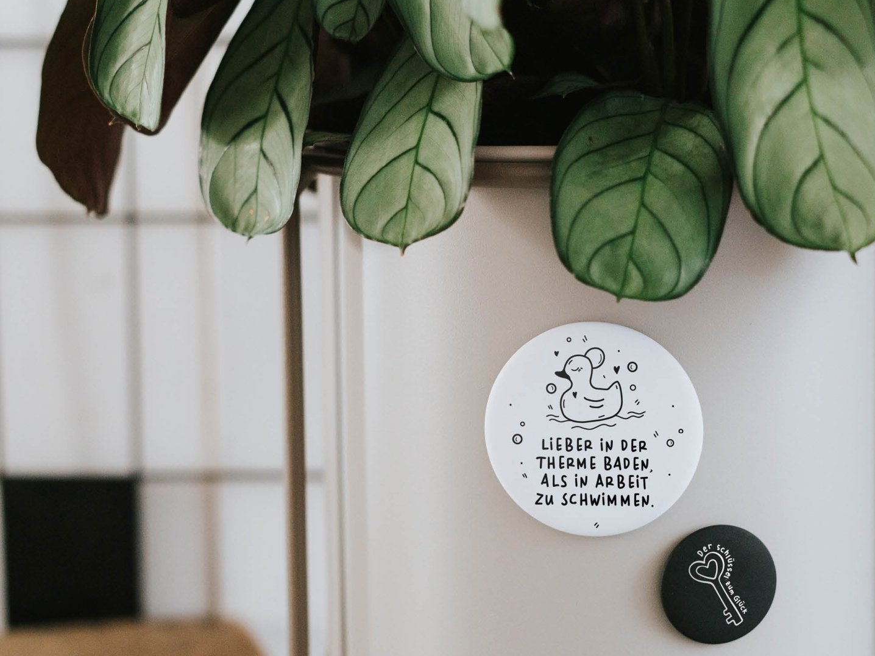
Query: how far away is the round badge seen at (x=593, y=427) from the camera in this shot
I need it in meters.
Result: 0.364 meters
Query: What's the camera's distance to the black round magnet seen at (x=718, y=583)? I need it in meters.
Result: 0.361 meters
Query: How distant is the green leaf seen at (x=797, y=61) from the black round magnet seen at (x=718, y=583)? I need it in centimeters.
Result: 14.4 centimeters
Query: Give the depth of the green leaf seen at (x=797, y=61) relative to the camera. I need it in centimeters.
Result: 31.2 centimeters
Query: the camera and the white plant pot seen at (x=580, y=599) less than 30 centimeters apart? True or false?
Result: false
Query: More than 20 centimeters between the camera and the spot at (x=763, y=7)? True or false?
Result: true
